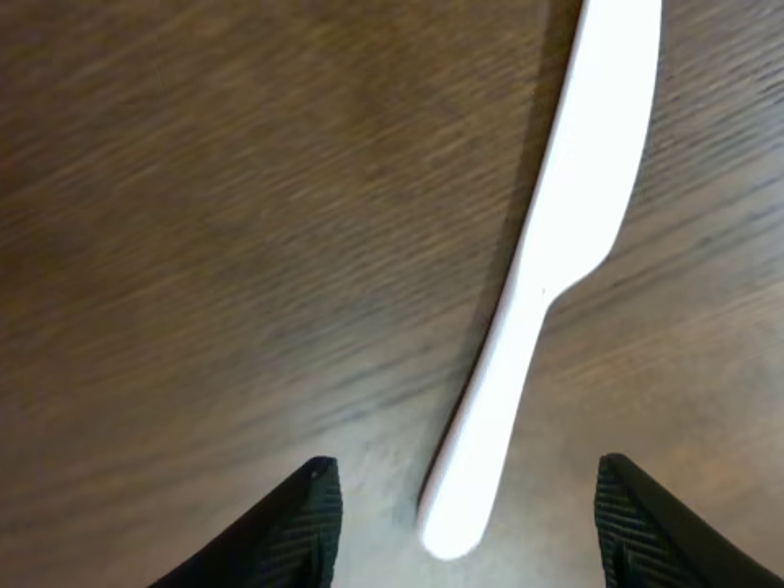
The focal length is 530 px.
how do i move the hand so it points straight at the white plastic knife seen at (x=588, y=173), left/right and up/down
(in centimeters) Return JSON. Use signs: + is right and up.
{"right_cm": 2.8, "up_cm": 4.4}
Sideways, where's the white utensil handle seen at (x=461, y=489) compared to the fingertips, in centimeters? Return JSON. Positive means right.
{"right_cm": -0.2}
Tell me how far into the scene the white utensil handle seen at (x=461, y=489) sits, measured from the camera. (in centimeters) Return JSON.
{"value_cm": 16.0}
